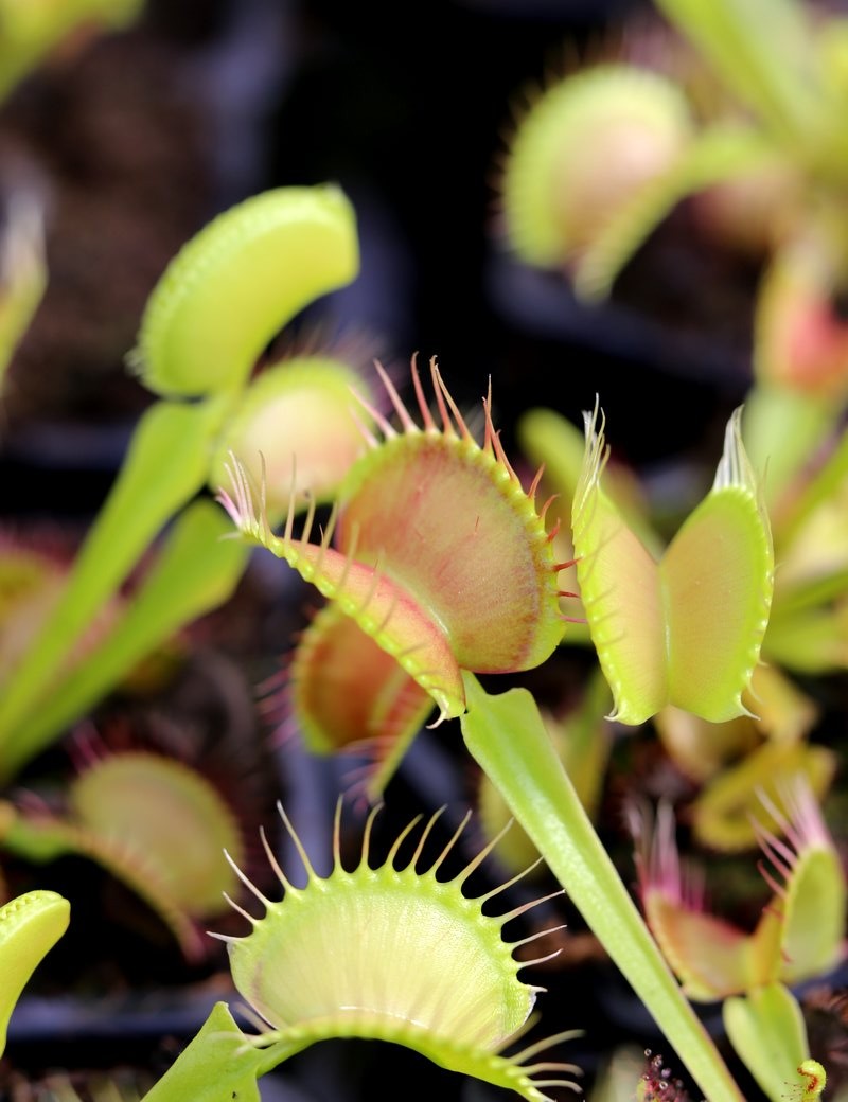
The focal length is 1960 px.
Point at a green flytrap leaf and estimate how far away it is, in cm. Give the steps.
Position in the image: (678, 591)
Endpoints: (597, 409), (685, 709)
Size in pixels = sqrt((685 - 597)^2 + (709 - 409)^2) = 313 px
Physical size: about 2.4 cm
Distance from the camera = focal length * physical size / size in pixels = 1960 * 2.4 / 313 = 15.0 cm
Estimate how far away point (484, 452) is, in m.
0.148
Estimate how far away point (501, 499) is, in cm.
14.8
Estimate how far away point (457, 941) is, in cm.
14.4
